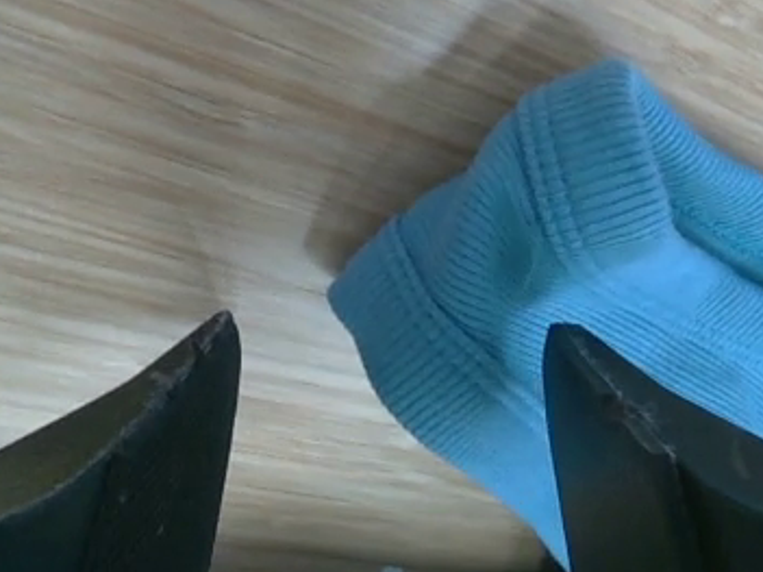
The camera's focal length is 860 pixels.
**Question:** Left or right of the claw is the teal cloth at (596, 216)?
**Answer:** right

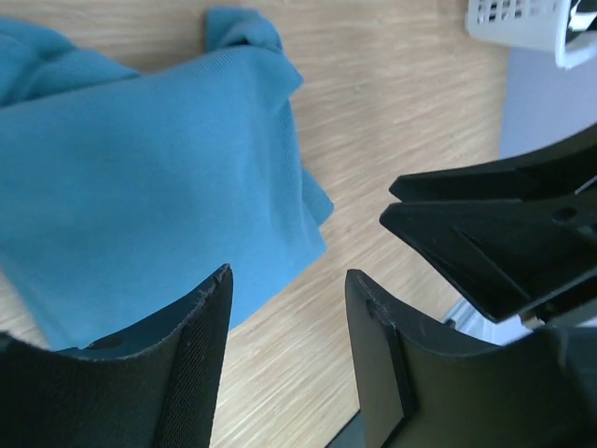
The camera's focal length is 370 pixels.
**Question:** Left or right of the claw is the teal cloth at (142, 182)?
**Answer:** left

